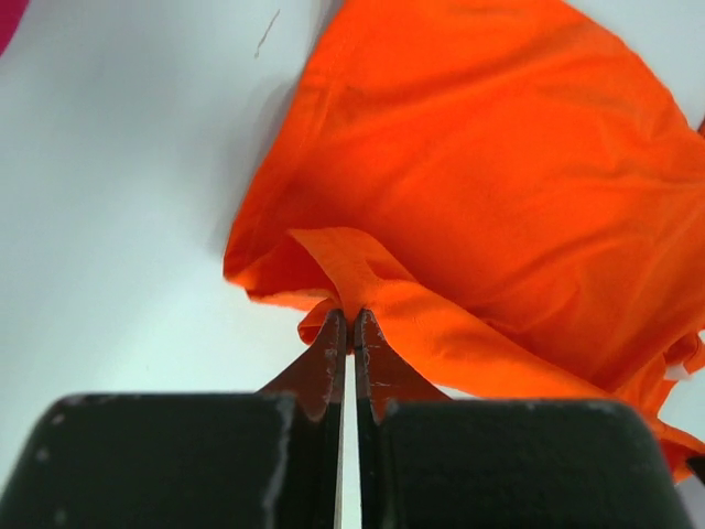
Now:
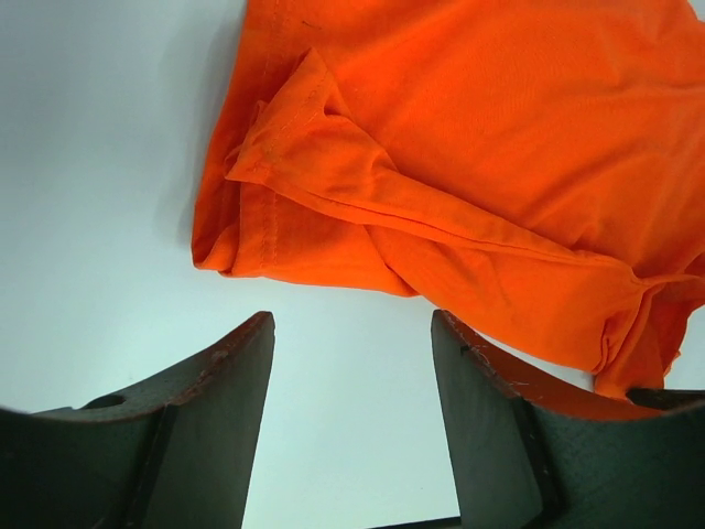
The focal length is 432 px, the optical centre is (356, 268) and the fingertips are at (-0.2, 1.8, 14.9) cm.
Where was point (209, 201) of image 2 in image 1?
[244, 223]
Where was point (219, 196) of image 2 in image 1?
[253, 220]
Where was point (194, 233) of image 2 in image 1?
[227, 247]
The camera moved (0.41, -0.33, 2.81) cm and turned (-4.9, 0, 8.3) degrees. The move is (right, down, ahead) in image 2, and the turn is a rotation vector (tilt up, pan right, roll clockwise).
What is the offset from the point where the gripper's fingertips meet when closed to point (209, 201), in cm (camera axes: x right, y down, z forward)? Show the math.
In image 1: (244, 223)
Lens distortion: small
With the camera's turn undone = (244, 223) rotated by (4.9, 0, -8.3) degrees = (235, 202)
Disparity in x = 235 - 209 = 26 px
Pixels from centre = 235 - 356 = -121 px
Depth = (focal length * move right - pixels from centre * move ahead) / disparity = (432 * 0.41 - (-121) * 2.81) / 26 = (177.12 - (-340.01)) / 26 = 517.13 / 26 = 19.9 cm
Right of the camera = (x - centre x) * depth / focal length = (209 - 356) * 19.9 / 432 = -6.8 cm
Down from the camera = (y - centre y) * depth / focal length = (201 - 268) * 19.9 / 432 = -3.1 cm
Offset = (right, down, depth) - fingertips = (-6.8, -3.1, 19.9) - (-0.2, 1.8, 14.9) = (-6.6, -4.9, 5.0) cm
Between the fingers? no
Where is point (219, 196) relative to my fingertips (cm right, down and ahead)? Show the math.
In image 1: (253, 220)
Lens distortion: small
With the camera's turn undone = (253, 220) rotated by (4.9, 0, -8.3) degrees = (243, 198)
Disparity in x = 243 - 219 = 24 px
Pixels from centre = 243 - 356 = -113 px
Depth = (focal length * move right - pixels from centre * move ahead) / disparity = (432 * 0.41 - (-113) * 2.81) / 24 = (177.12 - (-317.53)) / 24 = 494.65 / 24 = 20.6 cm
Right of the camera = (x - centre x) * depth / focal length = (219 - 356) * 20.6 / 432 = -6.5 cm
Down from the camera = (y - centre y) * depth / focal length = (196 - 268) * 20.6 / 432 = -3.4 cm
Offset = (right, down, depth) - fingertips = (-6.5, -3.4, 20.6) - (-0.2, 1.8, 14.9) = (-6.3, -5.2, 5.7) cm
Between the fingers? no
